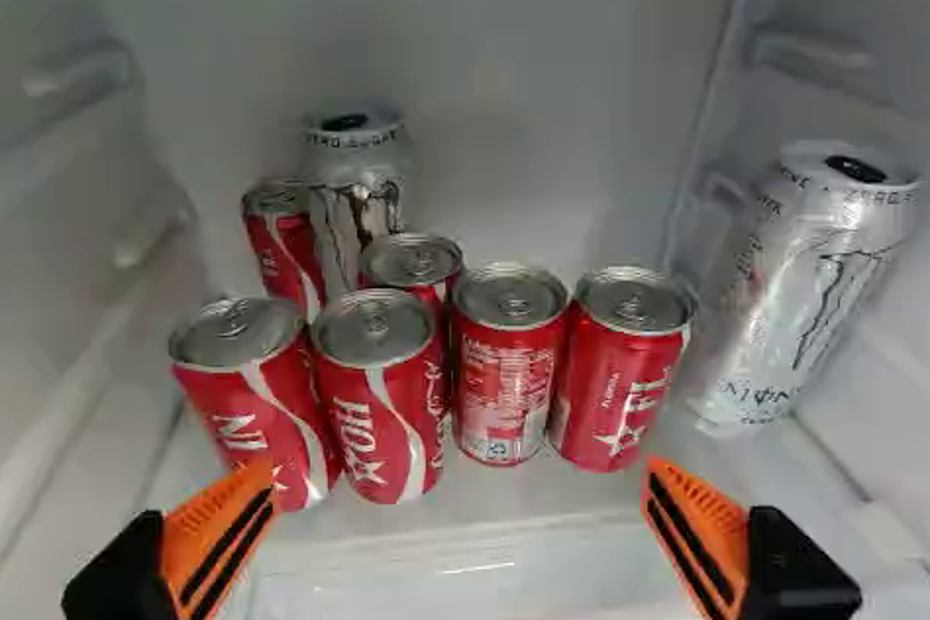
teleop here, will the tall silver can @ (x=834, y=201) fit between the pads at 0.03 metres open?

nope

